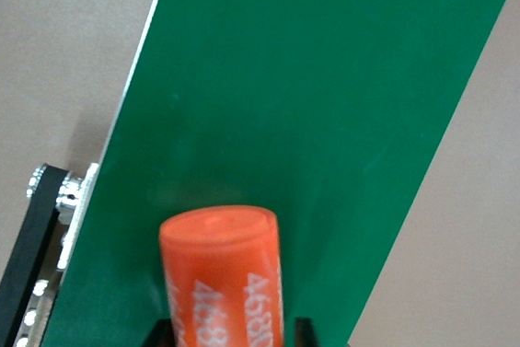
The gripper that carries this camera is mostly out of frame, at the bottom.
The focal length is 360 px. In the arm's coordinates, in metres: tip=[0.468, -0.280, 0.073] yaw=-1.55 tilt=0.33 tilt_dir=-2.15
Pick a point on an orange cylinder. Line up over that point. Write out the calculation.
Orange cylinder: at (222, 312)
Going straight down, the gripper lands at: (235, 336)
Offset right in the image ≈ -0.010 m
Offset up in the image ≈ 0.033 m
Image right, in the arm's axes = (cos(yaw), sin(yaw)) = (cos(-1.55), sin(-1.55)) = (0.021, -1.000)
Image up, in the arm's axes = (-sin(yaw), cos(yaw)) = (1.000, 0.021)
Move = offset right × image right + offset up × image up = -0.010 × (0.021, -1.000) + 0.033 × (1.000, 0.021) = (0.033, 0.011) m
Target = tip + move = (0.468, -0.280) + (0.033, 0.011) = (0.501, -0.269) m
Distance to move = √(0.033² + 0.011²) = 0.035 m
Lined up before the move (within 0.02 m)? 0.035 ≥ 0.02, so no
